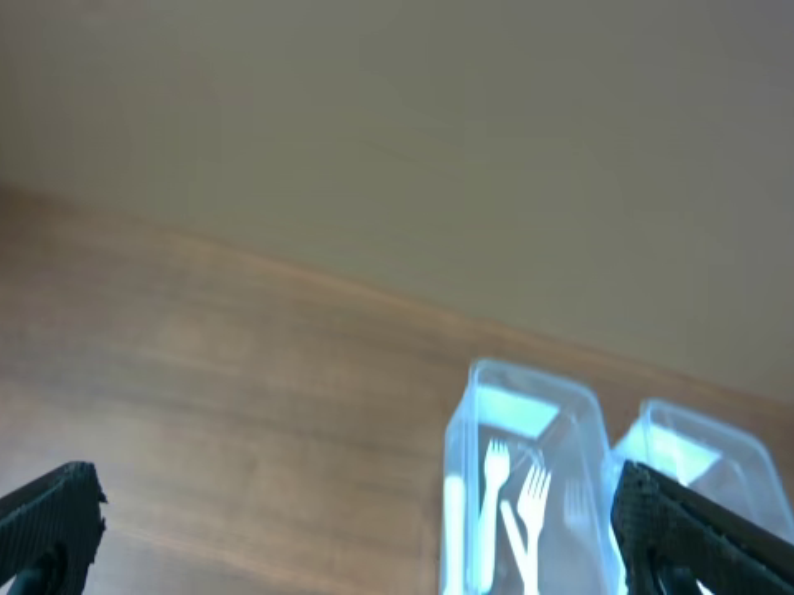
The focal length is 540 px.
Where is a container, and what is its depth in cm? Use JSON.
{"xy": [526, 440], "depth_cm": 58.1}
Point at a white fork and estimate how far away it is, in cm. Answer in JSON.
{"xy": [497, 460], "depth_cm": 55.8}
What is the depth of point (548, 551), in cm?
50.0
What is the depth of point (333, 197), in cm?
62.3
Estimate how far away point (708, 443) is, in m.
0.55
